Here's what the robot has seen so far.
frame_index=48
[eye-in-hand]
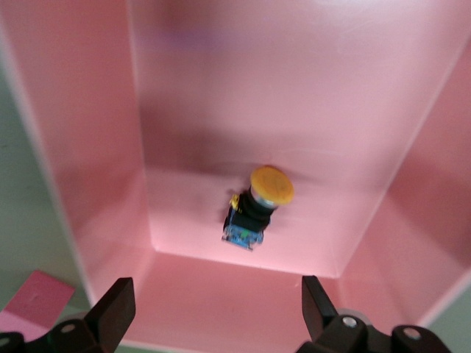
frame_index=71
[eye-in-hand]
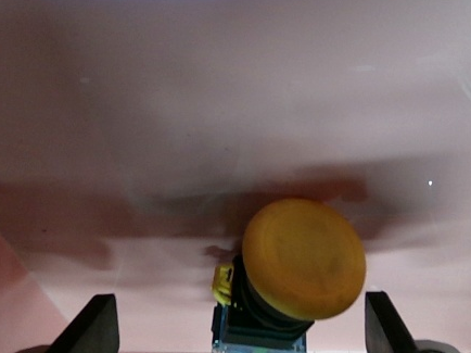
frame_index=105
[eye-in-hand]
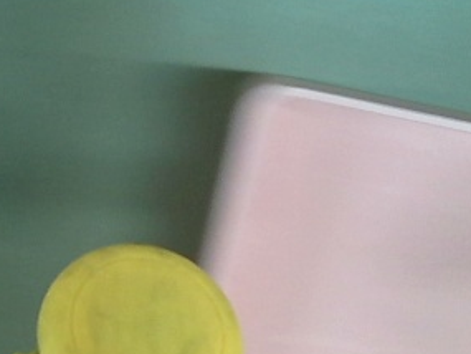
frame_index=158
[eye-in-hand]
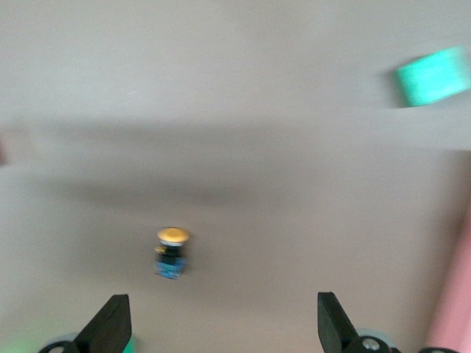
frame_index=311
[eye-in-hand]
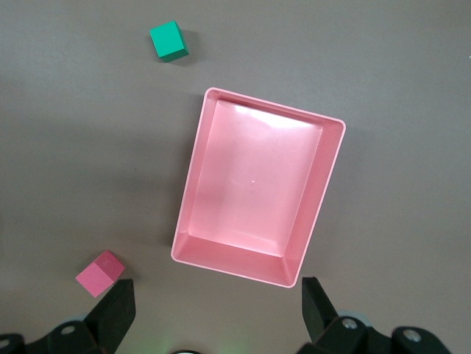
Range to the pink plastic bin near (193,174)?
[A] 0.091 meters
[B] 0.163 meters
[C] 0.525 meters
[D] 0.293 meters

[C] 0.525 meters

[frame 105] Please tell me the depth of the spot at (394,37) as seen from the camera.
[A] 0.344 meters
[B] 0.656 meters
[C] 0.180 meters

[A] 0.344 meters

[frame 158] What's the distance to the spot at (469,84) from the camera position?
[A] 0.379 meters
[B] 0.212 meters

[A] 0.379 meters

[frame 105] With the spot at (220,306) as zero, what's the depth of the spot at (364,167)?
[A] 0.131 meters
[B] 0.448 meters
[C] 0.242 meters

[C] 0.242 meters

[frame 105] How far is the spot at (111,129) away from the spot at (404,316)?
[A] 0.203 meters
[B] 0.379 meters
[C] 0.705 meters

[A] 0.203 meters

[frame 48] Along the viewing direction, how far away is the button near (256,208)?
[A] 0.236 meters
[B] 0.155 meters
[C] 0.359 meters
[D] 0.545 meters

[A] 0.236 meters

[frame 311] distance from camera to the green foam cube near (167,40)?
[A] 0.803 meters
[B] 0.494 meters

[B] 0.494 meters

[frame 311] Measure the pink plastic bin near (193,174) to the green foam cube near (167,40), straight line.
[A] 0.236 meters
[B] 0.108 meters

[A] 0.236 meters

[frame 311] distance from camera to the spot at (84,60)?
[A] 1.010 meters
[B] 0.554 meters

[B] 0.554 meters

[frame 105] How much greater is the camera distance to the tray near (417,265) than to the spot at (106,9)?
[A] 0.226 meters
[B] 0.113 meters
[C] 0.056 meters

[C] 0.056 meters

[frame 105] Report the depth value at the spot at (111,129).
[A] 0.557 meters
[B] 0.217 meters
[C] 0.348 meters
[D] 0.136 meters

[C] 0.348 meters

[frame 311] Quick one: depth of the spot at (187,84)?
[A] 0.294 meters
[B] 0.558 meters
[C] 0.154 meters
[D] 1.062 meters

[B] 0.558 meters

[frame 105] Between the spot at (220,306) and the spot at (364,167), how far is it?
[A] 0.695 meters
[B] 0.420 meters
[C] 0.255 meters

[C] 0.255 meters

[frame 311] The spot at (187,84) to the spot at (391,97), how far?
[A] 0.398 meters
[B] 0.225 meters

[A] 0.398 meters

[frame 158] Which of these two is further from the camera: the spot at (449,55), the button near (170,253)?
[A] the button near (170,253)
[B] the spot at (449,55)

[A] the button near (170,253)

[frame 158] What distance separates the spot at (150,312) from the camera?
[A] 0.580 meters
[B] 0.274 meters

[A] 0.580 meters

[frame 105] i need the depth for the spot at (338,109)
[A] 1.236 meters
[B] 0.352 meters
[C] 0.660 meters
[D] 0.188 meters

[B] 0.352 meters

